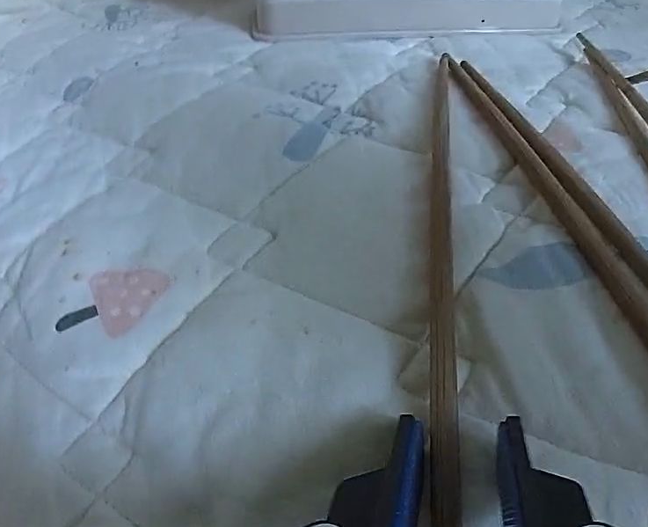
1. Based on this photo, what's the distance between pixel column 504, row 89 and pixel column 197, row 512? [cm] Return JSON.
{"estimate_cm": 22.3}
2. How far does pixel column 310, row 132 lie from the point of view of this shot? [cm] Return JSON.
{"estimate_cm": 21.6}
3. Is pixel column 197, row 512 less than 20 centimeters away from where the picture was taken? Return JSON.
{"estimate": true}
